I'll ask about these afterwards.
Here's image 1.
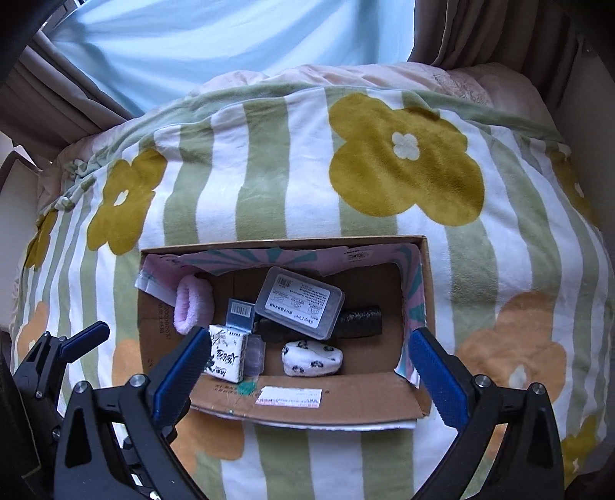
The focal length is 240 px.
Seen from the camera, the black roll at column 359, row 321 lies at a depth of 258 millimeters.
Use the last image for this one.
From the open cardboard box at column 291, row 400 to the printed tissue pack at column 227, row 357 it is 92 millimeters.
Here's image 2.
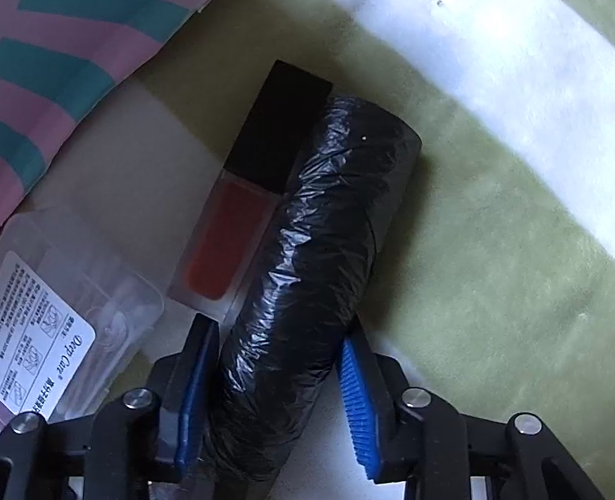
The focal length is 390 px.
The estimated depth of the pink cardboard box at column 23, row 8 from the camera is 65 millimeters.
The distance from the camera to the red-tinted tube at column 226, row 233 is 115 millimeters.
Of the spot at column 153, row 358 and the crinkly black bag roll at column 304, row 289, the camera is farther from the spot at column 153, row 358.
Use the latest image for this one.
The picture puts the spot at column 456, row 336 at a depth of 114 millimeters.
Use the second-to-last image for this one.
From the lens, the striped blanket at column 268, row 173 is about 347 millimeters away.
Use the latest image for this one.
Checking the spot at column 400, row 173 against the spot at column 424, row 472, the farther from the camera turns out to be the spot at column 400, row 173.
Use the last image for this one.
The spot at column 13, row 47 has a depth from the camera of 74 millimeters.
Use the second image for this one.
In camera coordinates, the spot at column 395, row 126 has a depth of 102 millimeters.
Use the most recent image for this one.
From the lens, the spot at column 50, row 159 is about 127 millimeters away.
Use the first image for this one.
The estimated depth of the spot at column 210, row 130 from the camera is 377 millimeters.
